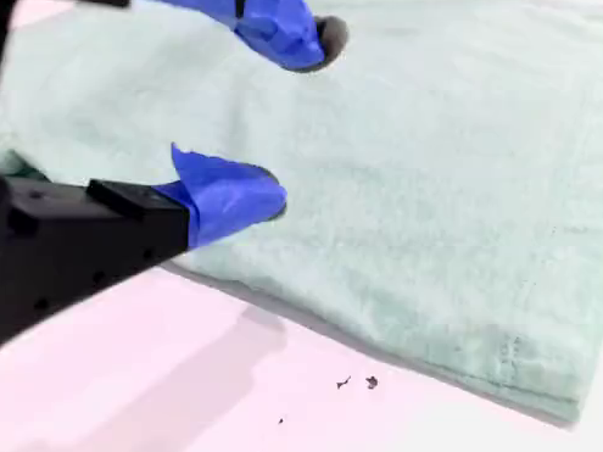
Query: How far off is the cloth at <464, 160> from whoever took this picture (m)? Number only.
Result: 0.278
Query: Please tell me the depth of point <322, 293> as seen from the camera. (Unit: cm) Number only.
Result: 23.7
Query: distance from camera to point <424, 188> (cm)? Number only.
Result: 26.8
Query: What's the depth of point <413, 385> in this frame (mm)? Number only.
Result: 208
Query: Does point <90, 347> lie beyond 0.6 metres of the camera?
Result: No
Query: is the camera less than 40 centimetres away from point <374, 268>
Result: Yes
